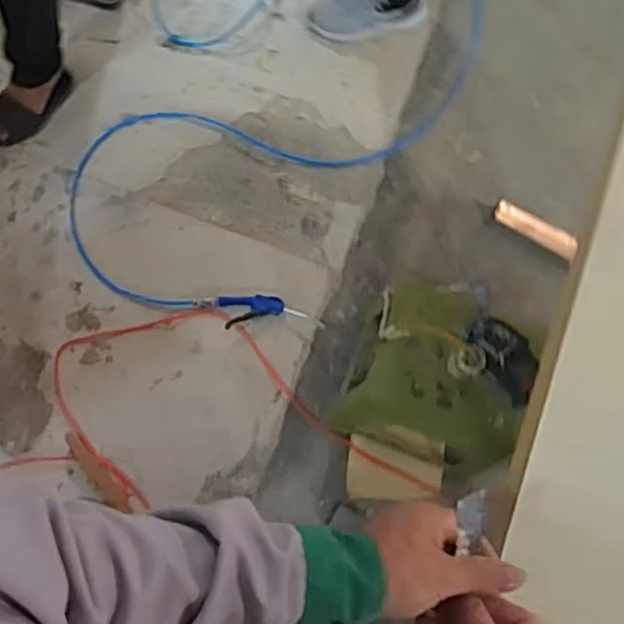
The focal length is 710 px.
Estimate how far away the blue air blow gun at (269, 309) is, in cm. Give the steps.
Edge pixels: (225, 325), (322, 323)
Physical span ≈ 20.7 cm
Span in pixels = sqrt((322 - 225)^2 + (325 - 323)^2) = 97 px
Depth = focal length * physical span / span in pixels = 710 * 20.7 / 97 = 151.5 cm
